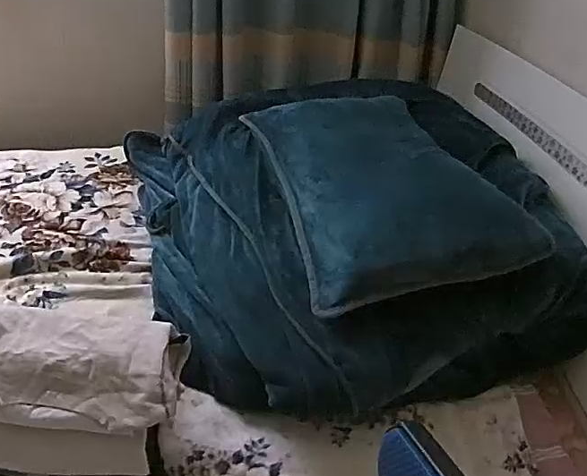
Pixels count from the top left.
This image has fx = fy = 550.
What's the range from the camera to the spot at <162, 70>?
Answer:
Approximately 1.76 m
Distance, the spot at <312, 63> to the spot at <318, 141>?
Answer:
Approximately 0.64 m
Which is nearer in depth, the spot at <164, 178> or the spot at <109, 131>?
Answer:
The spot at <164, 178>
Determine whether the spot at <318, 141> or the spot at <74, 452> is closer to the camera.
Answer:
The spot at <74, 452>
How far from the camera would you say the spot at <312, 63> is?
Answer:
Approximately 1.72 m
